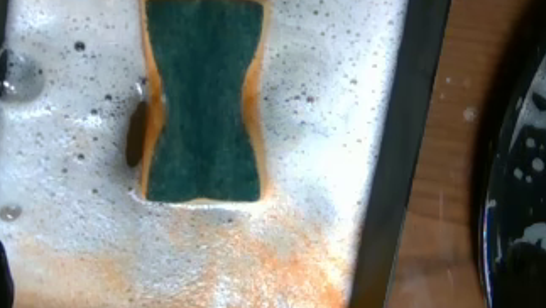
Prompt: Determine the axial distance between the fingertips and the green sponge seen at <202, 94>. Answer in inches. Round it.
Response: The gripper's remaining advance to be level with the green sponge seen at <202, 94> is 5 inches.

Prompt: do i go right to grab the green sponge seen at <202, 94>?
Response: no

